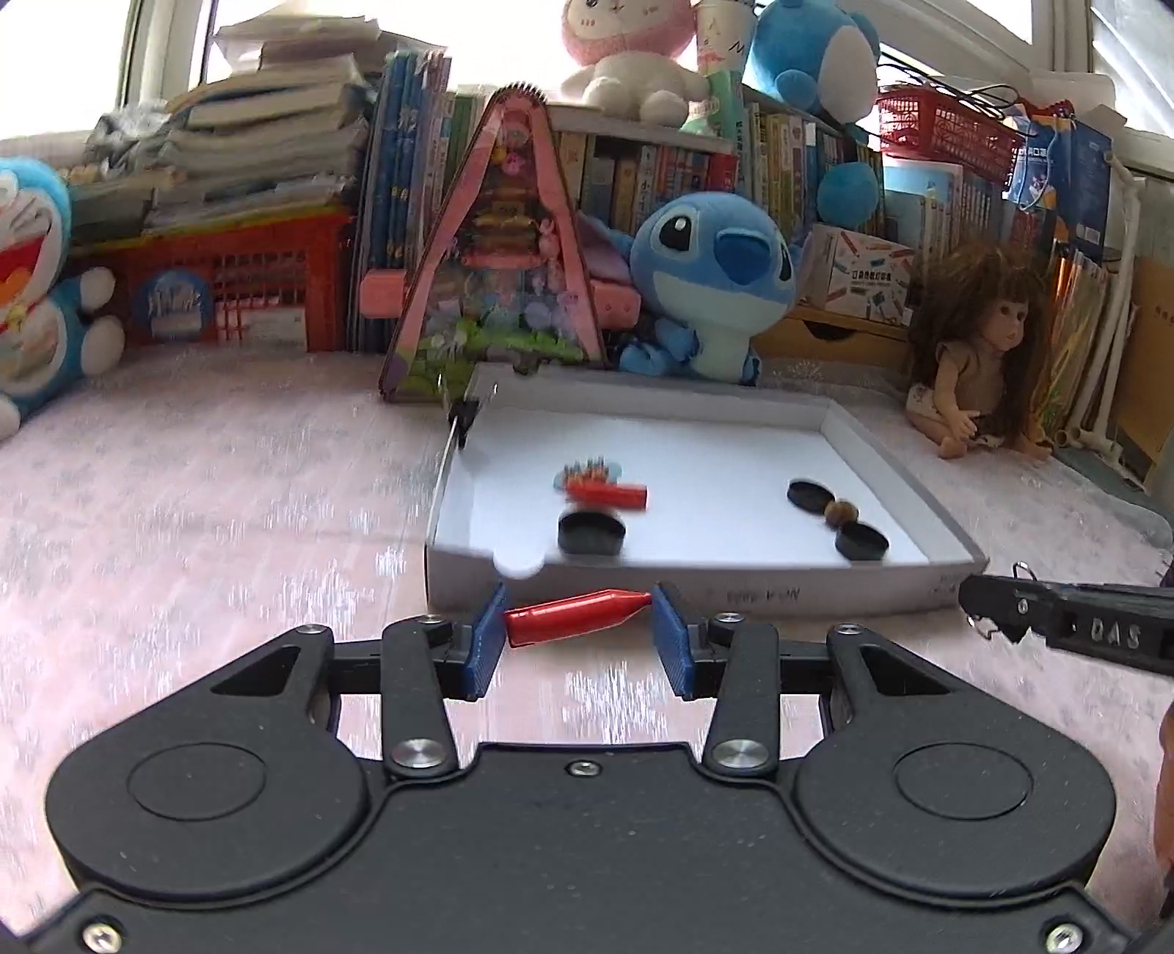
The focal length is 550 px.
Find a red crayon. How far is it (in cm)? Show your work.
Position in the image: (585, 492)
Edge pixels: (566, 491), (646, 498)
Apparent span = √((646 − 566)² + (498 − 491)²) = 80 px
Physical span ≈ 4.6 cm
Distance from the camera = focal length × physical span ÷ apparent span = 550 × 4.6 ÷ 80 = 31.6 cm
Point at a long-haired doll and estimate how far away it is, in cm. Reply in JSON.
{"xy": [976, 336], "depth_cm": 47.1}
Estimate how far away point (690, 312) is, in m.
0.424
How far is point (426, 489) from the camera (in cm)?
30.3
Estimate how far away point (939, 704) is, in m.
0.061
